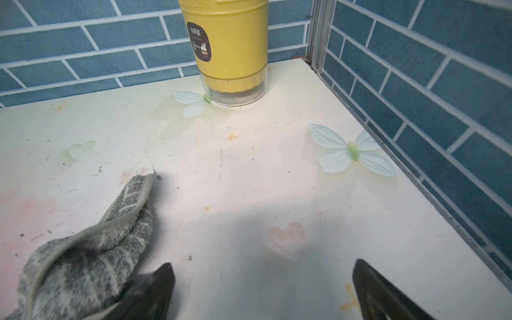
<question>What is the lateral distance, with direction, from the gripper tips to the grey cloth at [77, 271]? Measure in cm. Reply in plain English.</question>
<answer>The left-right offset of the grey cloth with respect to the end effector is 12.0 cm to the left.</answer>
